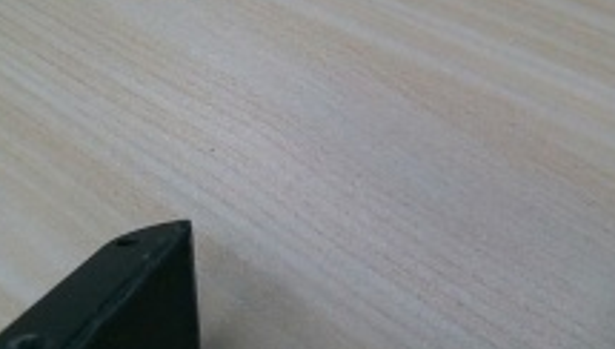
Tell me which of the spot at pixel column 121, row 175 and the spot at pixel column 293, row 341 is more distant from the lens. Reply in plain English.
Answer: The farther one is the spot at pixel column 121, row 175.
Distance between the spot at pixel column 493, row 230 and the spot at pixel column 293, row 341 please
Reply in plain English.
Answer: Roughly 0.041 metres in a straight line.
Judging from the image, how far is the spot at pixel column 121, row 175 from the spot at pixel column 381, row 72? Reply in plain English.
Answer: Best guess: 0.056 metres.
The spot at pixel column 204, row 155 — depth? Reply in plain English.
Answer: It's 0.125 metres away.
